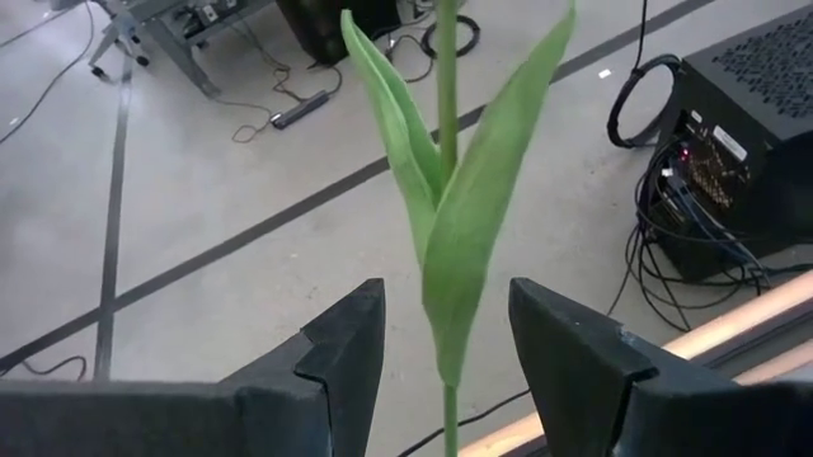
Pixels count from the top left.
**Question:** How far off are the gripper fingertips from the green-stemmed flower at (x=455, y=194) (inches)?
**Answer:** Around 1.2in.

